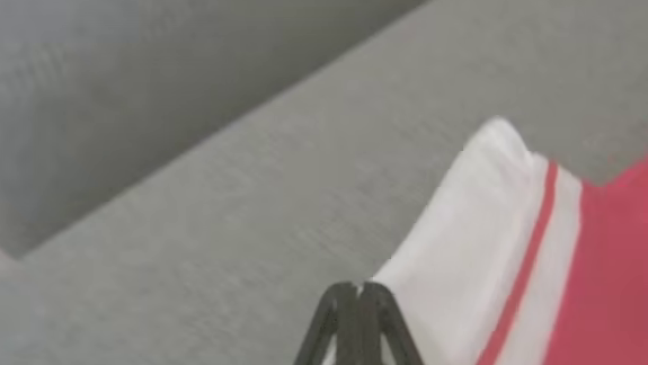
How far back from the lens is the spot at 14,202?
12.9 inches
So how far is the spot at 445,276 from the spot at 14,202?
10.6 inches
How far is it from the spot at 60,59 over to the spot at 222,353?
8.2 inches
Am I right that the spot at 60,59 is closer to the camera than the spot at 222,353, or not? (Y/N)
N
